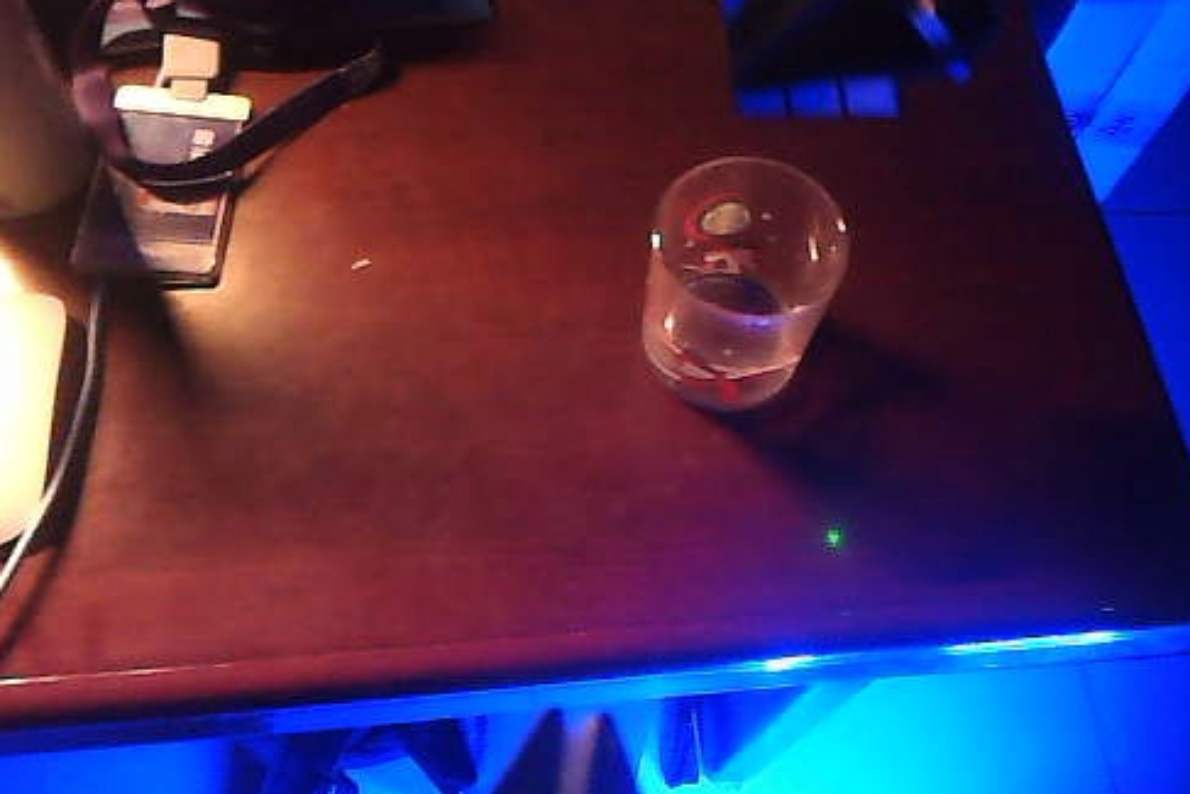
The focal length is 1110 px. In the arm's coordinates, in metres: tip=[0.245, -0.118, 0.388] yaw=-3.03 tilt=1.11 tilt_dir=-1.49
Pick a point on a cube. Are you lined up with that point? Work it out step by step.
Cube: pixel (812, 3)
Going straight down, the gripper lands: below the picture
Error right in the picture ≈ 0.052 m
Error up in the picture ≈ 0.241 m
Picture right, in the arm's axes = (cos(yaw), sin(yaw)) = (cos(-3.03), sin(-3.03)) = (-0.994, -0.111)
Picture up, in the arm's axes = (-sin(yaw), cos(yaw)) = (0.111, -0.994)
Move = error right × picture right + error up × picture up = 0.052 × (-0.994, -0.111) + 0.241 × (0.111, -0.994) = (-0.025, -0.245) m
Goal = tip + move = (0.245, -0.118) + (-0.025, -0.245) = (0.220, -0.363) m
Distance to move = √((-0.025)² + (-0.245)²) = 0.246 m
Lined up (within 0.02 m)? 0.246 ≥ 0.02, so no
